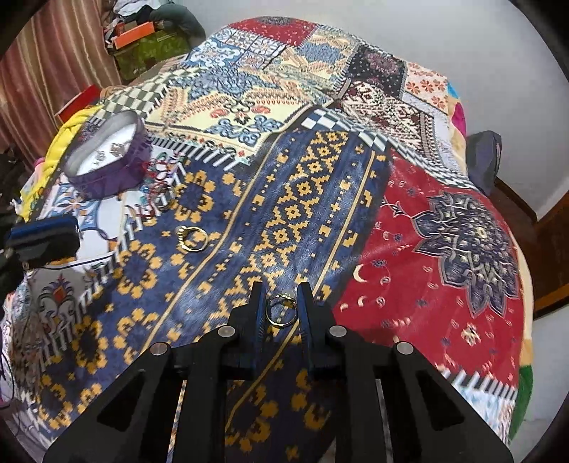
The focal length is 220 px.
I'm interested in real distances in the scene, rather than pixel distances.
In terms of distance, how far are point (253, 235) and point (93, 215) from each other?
0.152m

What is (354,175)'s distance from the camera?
14.7 cm

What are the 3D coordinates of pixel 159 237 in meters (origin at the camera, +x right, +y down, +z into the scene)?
(-0.087, 0.001, 0.146)

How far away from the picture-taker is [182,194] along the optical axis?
0.161m

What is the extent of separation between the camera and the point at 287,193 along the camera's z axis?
149 millimetres

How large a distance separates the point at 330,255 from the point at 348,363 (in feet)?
0.283

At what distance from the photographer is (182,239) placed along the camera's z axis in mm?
148

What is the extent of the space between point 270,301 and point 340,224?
6.8 centimetres

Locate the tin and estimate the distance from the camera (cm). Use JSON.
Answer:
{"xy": [107, 178], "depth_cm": 14.4}

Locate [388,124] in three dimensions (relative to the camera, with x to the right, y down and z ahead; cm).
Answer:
(20.3, -20.2, 32.8)

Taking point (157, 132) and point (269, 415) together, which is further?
point (157, 132)

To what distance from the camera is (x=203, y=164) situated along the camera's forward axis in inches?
6.27

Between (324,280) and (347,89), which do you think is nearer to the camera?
(324,280)

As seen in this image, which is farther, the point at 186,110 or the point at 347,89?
the point at 347,89

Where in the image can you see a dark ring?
(164, 198)

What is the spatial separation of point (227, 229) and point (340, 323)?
9.7 centimetres

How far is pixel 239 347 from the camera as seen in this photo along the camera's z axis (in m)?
0.073

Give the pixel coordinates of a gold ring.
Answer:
(283, 323)

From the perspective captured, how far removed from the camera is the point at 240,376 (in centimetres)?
6.6

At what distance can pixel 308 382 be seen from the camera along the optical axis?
0.086 m
